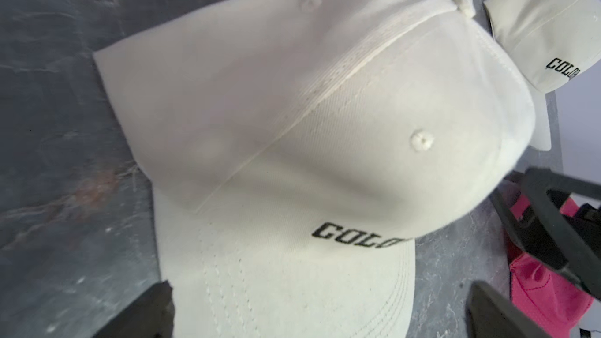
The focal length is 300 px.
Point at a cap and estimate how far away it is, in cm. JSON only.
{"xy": [325, 109], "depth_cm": 9.8}
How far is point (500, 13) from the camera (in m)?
0.368
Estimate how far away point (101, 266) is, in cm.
11.6
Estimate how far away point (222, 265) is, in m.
0.144
